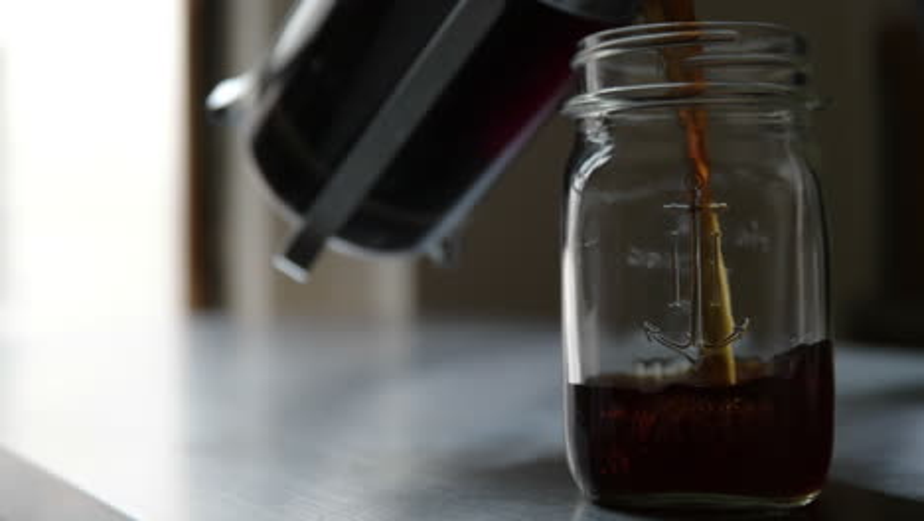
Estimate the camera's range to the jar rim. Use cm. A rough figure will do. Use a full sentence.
The camera sees the jar rim at a depth of 46 cm.

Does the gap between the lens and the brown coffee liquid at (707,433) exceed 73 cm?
no

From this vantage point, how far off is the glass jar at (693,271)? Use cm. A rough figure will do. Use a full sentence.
The distance between the lens and the glass jar at (693,271) is 47 cm.

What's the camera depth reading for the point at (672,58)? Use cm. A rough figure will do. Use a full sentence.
The point at (672,58) is at a depth of 46 cm.

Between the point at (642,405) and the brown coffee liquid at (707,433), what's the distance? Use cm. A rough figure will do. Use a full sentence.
The brown coffee liquid at (707,433) lies at a distance from the point at (642,405) of about 2 cm.

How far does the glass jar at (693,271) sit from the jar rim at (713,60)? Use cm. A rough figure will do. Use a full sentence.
Going straight from the jar rim at (713,60) to the glass jar at (693,271) covers 6 cm.

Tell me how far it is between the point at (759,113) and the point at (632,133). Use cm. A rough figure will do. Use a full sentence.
As the crow flies, the point at (759,113) to the point at (632,133) is 4 cm.

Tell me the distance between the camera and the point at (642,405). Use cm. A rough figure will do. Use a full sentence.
The estimated depth of the point at (642,405) from the camera is 45 cm.

